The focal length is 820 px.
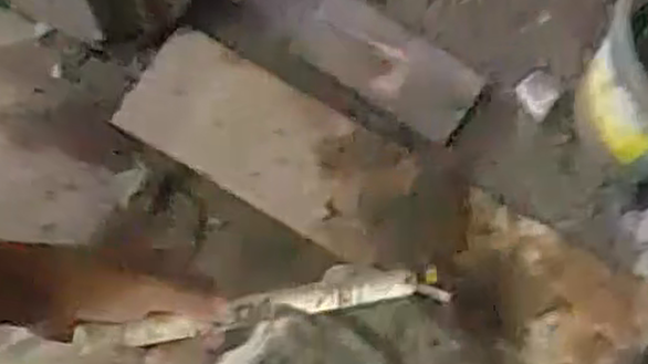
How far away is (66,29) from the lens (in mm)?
1533

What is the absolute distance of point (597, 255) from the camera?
150.5cm

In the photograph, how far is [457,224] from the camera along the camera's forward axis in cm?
147.9

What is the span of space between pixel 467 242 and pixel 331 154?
0.297 metres

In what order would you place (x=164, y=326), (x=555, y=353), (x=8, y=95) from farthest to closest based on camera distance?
(x=8, y=95), (x=555, y=353), (x=164, y=326)

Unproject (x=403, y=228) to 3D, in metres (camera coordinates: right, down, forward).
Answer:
(0.142, 0.083, 1.467)

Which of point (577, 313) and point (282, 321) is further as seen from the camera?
point (577, 313)

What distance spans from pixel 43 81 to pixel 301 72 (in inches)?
19.25

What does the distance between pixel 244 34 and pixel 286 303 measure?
103.1 cm

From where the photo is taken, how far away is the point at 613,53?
1378mm

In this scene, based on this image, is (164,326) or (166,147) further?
(166,147)

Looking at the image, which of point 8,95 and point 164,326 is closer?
point 164,326

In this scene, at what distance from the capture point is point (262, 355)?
0.886m

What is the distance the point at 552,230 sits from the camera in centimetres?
148.1

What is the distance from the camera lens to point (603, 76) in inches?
54.85

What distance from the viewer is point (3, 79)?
1.535 meters

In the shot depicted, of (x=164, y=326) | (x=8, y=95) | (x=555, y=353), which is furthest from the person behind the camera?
(x=8, y=95)

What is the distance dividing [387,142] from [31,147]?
64.7cm

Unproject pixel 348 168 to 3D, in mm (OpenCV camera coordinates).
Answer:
(46, -24, 1504)

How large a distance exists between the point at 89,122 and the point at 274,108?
342 mm

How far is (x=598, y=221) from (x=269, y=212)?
2.000 ft

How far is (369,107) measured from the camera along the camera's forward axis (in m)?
1.573

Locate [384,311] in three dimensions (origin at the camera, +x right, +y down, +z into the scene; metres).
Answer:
(0.065, 0.139, 0.878)
